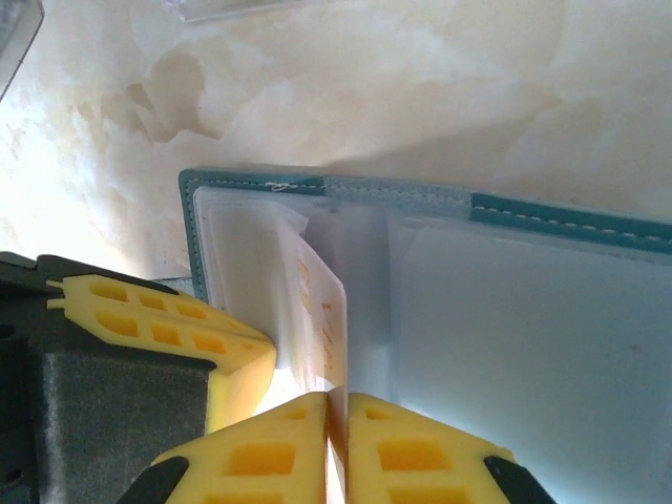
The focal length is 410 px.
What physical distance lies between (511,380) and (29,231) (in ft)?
0.833

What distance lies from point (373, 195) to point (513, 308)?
43mm

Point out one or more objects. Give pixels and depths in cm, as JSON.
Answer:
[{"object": "card holder", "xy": [399, 194], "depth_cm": 10.2}, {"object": "pale card", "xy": [323, 315], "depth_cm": 10.2}]

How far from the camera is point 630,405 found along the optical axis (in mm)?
87

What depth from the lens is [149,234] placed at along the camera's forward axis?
0.547ft

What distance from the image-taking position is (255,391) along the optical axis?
122 millimetres

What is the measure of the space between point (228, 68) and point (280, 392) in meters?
0.103

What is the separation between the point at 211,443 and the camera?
6.8cm

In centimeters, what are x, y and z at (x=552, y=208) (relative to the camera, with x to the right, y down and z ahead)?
(4.5, -1.0, 8.5)

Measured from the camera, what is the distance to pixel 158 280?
174mm

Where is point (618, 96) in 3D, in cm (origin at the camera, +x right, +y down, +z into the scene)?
(5.1, -2.9, 7.4)

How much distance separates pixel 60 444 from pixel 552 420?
108 millimetres

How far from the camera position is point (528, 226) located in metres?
0.089

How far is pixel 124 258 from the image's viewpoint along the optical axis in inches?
7.21

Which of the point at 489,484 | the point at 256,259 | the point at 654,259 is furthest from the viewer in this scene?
the point at 256,259

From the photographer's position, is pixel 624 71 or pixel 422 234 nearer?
pixel 624 71

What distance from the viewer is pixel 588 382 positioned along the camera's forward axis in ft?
0.295
